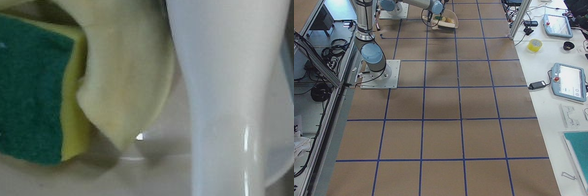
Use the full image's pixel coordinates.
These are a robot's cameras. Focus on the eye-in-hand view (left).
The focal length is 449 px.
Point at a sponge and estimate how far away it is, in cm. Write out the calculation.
Position in the image: (18, 87)
Edge pixels: (11, 14), (18, 159)
Span in the image = sqrt((18 - 11)**2 + (159 - 14)**2) = 145 px
Actual span ~ 6.6 cm
Depth = focal length * actual span / span in the image = 449 * 6.6 / 145 = 20.4 cm
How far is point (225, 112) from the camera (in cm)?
14.0
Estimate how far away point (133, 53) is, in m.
0.182
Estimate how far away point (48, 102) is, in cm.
19.2
